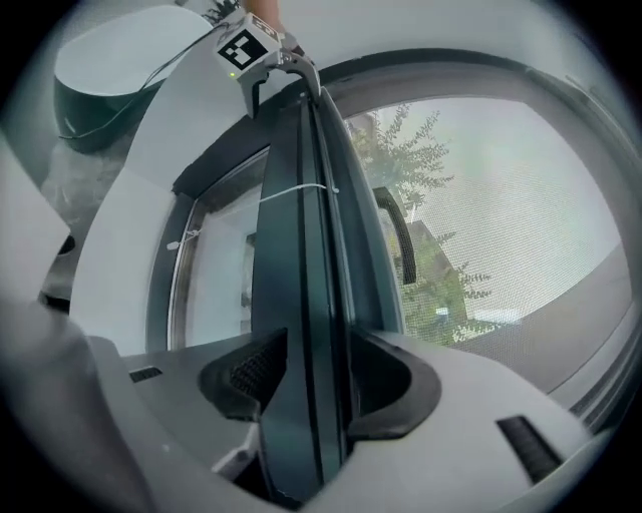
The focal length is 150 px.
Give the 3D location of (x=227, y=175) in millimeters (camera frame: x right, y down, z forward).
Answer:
(-331, -290, 471)

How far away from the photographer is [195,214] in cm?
54.3

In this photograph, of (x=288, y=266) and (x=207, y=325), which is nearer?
(x=288, y=266)

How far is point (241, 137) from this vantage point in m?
0.365

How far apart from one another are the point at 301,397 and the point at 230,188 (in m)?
0.648

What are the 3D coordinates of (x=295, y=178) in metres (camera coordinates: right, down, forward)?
(-0.022, -0.073, 0.136)

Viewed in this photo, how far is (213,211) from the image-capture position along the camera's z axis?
58.6 cm

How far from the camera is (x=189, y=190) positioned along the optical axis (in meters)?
0.507

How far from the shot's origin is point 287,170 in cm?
14.4

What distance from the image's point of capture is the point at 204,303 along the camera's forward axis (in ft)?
1.398

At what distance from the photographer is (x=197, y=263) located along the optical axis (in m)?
0.497

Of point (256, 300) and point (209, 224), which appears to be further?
point (209, 224)

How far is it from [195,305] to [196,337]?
112 millimetres

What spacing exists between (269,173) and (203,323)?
516 millimetres

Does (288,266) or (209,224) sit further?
(209,224)

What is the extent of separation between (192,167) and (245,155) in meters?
0.228

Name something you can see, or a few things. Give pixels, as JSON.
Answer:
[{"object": "bar", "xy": [299, 247]}]

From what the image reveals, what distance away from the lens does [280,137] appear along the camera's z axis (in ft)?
0.543
